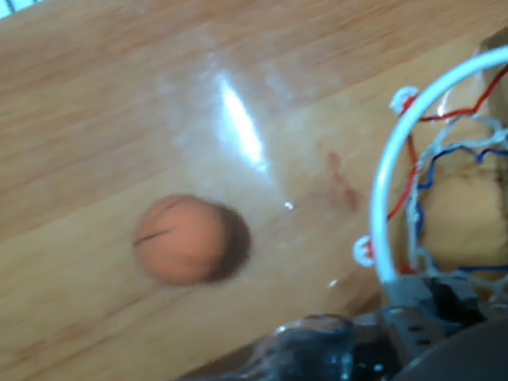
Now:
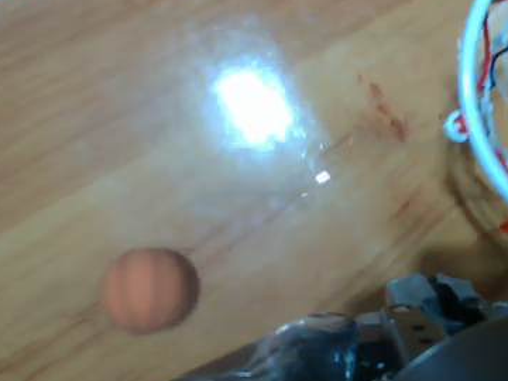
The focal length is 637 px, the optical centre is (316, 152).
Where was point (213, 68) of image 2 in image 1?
[180, 121]
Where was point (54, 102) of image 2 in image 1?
[20, 140]
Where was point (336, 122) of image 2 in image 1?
[293, 185]
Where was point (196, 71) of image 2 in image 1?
[163, 122]
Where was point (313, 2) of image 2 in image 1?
[283, 67]
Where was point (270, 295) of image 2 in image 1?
[211, 349]
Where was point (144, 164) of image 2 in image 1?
[102, 209]
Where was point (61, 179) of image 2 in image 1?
[18, 216]
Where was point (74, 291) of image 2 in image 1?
[19, 327]
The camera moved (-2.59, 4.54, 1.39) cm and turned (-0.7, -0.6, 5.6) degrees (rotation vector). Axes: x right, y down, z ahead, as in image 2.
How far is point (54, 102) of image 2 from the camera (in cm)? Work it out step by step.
Same point in image 1: (20, 140)
Lens distortion: small
Without the rotation = (20, 140) rotated by (0.7, 0.6, -5.6) degrees = (28, 161)
Disparity in y = 161 - 102 = 59 px
Pixels from centre = 161 - 152 = 9 px
Depth = (focal length * move down - pixels from centre * move ahead) / disparity = (637 * 4.54 - 9 * 1.39) / 59 = (2891.98 - 12.51) / 59 = 2879.47 / 59 = 48.8 cm
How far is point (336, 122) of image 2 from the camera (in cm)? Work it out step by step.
Same point in image 1: (293, 185)
Lens distortion: small
Without the rotation = (293, 185) rotated by (0.7, 0.6, -5.6) degrees = (303, 179)
Disparity in y = 179 - 122 = 57 px
Pixels from centre = 179 - 152 = 27 px
Depth = (focal length * move down - pixels from centre * move ahead) / disparity = (637 * 4.54 - 27 * 1.39) / 57 = (2891.98 - 37.53) / 57 = 2854.45 / 57 = 50.1 cm
